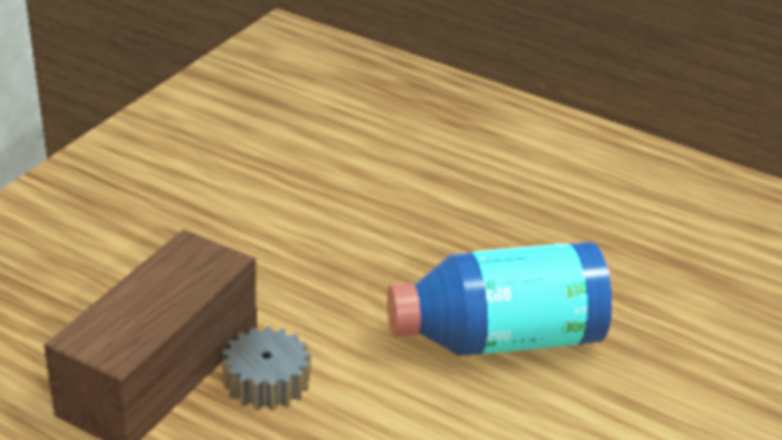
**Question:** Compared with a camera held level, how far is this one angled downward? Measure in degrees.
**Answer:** 36

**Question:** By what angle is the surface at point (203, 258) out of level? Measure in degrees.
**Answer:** 0

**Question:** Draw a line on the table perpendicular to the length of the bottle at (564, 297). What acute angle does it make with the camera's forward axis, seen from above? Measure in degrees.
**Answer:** 12

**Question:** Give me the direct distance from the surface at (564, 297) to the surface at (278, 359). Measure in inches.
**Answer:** 6.4

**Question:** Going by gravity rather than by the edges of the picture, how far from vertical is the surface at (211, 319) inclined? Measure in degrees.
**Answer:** 0

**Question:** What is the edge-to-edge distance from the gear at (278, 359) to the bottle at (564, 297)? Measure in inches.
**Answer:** 2.0

